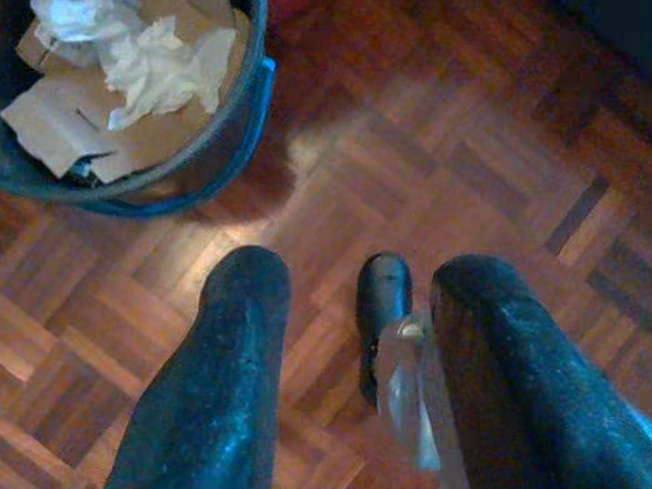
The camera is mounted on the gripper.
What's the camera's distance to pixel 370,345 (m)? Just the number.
0.609
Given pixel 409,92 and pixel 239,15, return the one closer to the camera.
pixel 239,15
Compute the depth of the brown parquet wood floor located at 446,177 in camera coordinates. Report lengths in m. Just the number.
0.655
